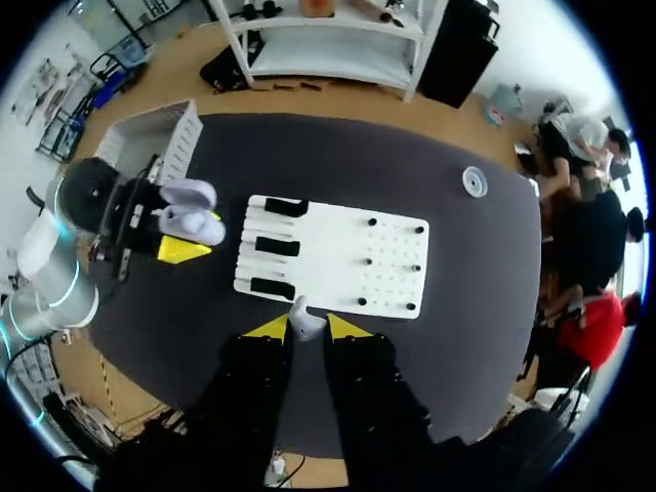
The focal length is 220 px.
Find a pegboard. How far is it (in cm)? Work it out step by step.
Position in the image: (359, 253)
Opposite edges: (325, 308), (341, 206)
Apparent span = sqrt((341 - 325)^2 + (308 - 206)^2) = 103 px
True span: about 15.8 cm
Distance = focal length * true span / apparent span = 220 * 15.8 / 103 = 33.7 cm
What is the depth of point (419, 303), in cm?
30.6
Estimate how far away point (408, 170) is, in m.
0.35
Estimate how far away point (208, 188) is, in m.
0.13
